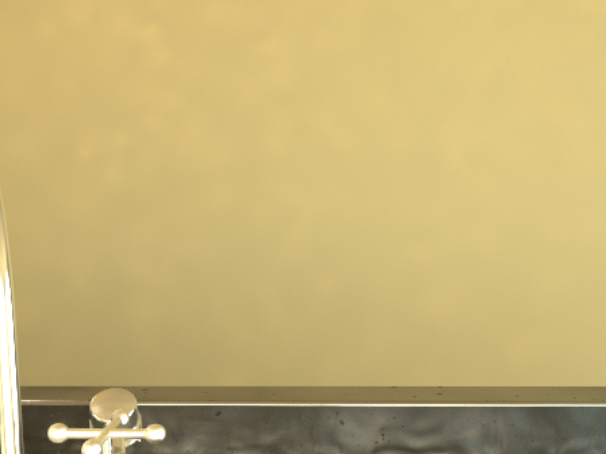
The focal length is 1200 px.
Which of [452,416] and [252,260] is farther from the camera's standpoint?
[252,260]

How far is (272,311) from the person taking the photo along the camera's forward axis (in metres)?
4.40

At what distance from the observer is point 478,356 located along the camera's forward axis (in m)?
4.34

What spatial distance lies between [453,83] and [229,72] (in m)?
0.80

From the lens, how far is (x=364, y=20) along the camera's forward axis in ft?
13.8

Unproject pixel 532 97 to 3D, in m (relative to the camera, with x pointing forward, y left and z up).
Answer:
(4.19, -0.80, 0.45)

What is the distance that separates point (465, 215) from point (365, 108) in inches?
20.5

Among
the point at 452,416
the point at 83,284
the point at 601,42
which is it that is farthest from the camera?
the point at 83,284

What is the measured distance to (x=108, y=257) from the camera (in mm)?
4441

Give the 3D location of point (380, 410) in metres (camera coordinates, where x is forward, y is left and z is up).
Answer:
(1.94, -0.13, -0.30)

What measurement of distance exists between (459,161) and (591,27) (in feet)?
2.12

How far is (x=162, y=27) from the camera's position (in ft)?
14.1

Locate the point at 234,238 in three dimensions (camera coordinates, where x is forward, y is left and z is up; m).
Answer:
(4.38, 0.25, -0.04)

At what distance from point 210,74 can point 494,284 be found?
1.27 meters

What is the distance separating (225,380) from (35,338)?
734 mm

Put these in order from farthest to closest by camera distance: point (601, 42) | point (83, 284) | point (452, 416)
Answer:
point (83, 284), point (601, 42), point (452, 416)

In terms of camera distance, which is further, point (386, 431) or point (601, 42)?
point (601, 42)

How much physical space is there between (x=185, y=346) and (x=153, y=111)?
0.88 meters

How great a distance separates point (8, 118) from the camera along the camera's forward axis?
14.5 feet

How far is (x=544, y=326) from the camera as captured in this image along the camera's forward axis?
429 centimetres

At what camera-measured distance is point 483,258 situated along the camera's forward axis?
4286mm

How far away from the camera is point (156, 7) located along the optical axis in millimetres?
4294
